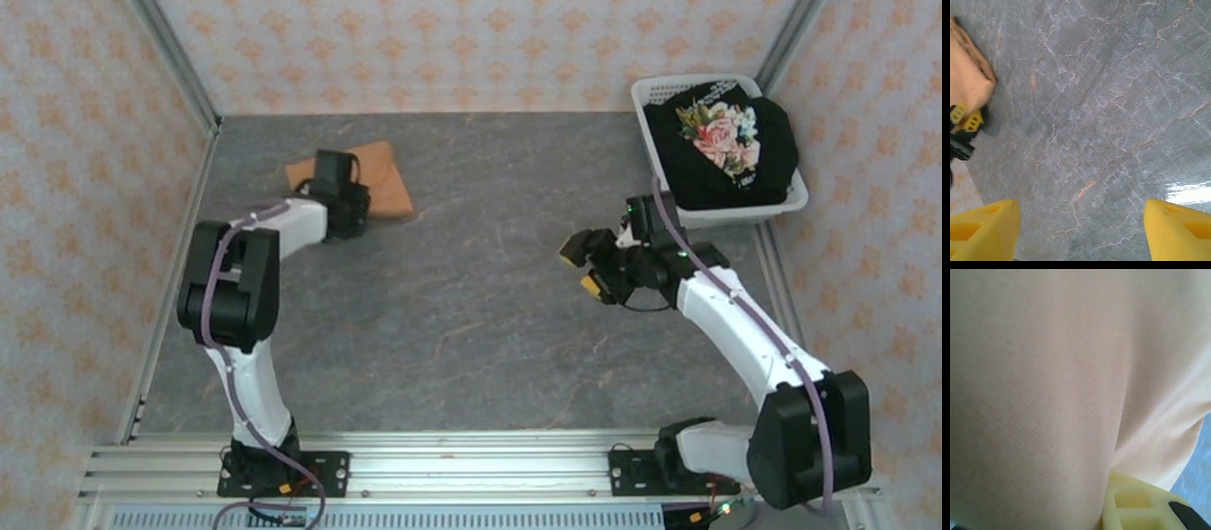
(1) What's the distance to the orange t-shirt at pixel (956, 70) from the camera position?
1) 427 millimetres
2) 1964 millimetres
3) 915 millimetres
Solution: 1
(2) What's the distance to the surface at (1141, 156) from the camera position?
1) 224 millimetres
2) 120 millimetres
Solution: 1
(3) What's the distance to the surface at (1090, 46) from the camera position?
1) 107 millimetres
2) 225 millimetres
Solution: 2
(4) What's the distance to the surface at (1086, 244) from the camera position?
1) 245 millimetres
2) 120 millimetres
3) 349 millimetres
4) 172 millimetres
Solution: 3
